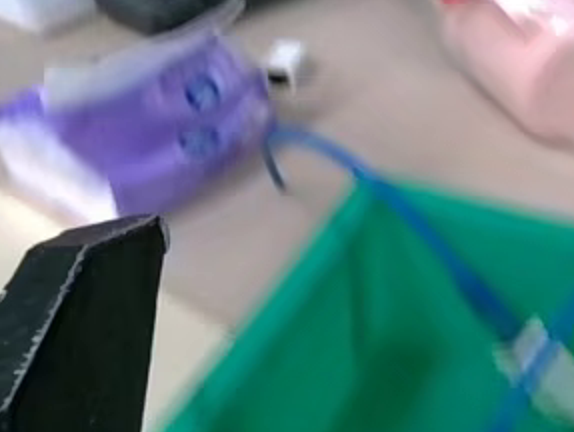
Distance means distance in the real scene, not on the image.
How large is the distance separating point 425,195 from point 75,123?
0.18m

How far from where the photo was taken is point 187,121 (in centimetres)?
39.5

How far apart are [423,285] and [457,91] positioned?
23.6 cm

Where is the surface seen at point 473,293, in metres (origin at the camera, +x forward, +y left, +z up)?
(0.275, -0.066, -0.027)

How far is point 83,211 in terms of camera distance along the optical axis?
15.51 inches

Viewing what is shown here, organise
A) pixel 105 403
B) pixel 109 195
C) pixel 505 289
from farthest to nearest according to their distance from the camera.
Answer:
1. pixel 109 195
2. pixel 505 289
3. pixel 105 403

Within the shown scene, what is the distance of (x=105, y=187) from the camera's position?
1.206 ft

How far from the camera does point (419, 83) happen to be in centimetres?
50.6

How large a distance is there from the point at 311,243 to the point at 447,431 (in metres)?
0.08

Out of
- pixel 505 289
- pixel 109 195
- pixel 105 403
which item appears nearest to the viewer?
pixel 105 403

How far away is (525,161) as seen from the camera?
0.44 m

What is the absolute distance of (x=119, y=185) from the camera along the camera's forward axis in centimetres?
36.9

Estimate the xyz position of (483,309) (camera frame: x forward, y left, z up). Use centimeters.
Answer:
(27.6, -6.9, -3.3)

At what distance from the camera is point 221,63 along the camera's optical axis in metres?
0.43

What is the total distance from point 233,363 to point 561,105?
255 millimetres

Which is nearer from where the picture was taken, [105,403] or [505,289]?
[105,403]

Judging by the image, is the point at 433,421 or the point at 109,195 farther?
the point at 109,195

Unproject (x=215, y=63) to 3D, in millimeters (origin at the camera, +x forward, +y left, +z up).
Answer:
(423, 37, 80)

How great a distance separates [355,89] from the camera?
50.5cm

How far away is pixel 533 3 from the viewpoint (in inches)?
15.76

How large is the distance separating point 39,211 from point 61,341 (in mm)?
364

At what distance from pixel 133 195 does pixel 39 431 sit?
0.31 m
